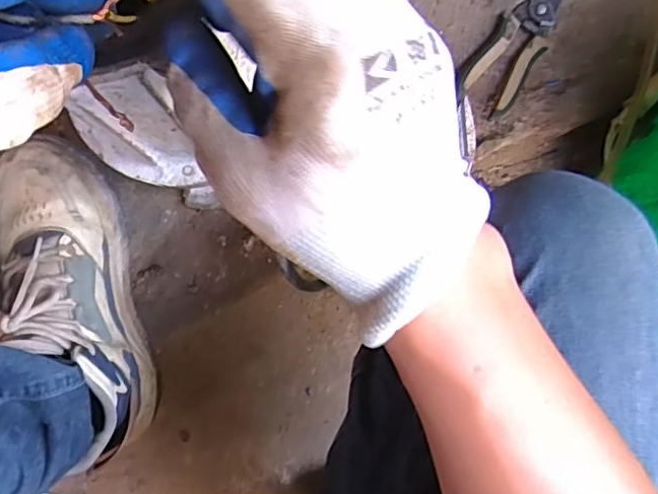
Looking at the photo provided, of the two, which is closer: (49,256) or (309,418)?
(49,256)

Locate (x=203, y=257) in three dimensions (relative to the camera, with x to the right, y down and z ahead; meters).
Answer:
(-0.121, 0.010, 0.553)

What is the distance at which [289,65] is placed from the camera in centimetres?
15.9

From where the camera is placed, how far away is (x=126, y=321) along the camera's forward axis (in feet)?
1.70

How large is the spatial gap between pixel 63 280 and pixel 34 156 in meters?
0.11

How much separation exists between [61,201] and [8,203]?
4.9cm

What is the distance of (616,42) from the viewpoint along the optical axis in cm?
59.4

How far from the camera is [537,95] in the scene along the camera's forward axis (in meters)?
0.60

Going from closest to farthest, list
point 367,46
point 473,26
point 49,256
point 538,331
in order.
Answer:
point 367,46 < point 538,331 < point 49,256 < point 473,26

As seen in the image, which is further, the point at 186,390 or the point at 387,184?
the point at 186,390

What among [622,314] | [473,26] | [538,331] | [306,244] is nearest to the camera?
[306,244]

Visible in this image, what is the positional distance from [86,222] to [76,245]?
0.02m

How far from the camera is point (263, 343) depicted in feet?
2.06

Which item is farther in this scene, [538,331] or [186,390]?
[186,390]

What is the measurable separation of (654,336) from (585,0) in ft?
1.35

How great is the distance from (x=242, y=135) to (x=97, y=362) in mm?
307

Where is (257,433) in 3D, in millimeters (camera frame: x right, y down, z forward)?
(-78, 204, 626)

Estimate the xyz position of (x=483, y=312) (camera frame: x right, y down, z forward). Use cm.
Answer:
(5.3, 2.3, 20.1)

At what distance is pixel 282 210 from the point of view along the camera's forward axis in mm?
179

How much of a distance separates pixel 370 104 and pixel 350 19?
0.02m

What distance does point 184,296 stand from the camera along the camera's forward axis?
21.80 inches

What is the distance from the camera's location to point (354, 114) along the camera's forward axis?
161 mm

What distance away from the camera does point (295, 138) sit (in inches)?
6.57
